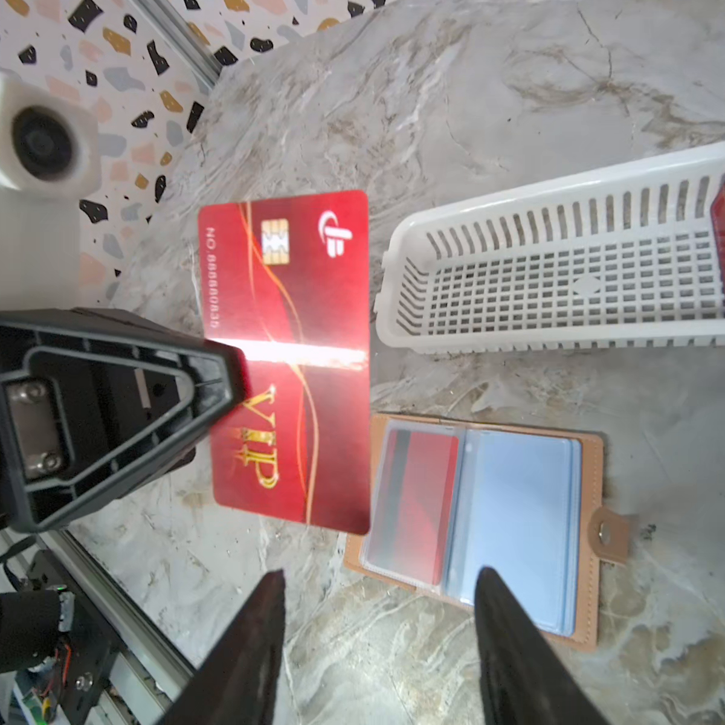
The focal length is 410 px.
Would turning the camera left swing it away from or toward the tan card holder at (516,502)?
Answer:
away from
Between saying the tan card holder at (516,502) is on the photo's right and saying it is on the photo's left, which is accurate, the first or the second?
Answer:
the first
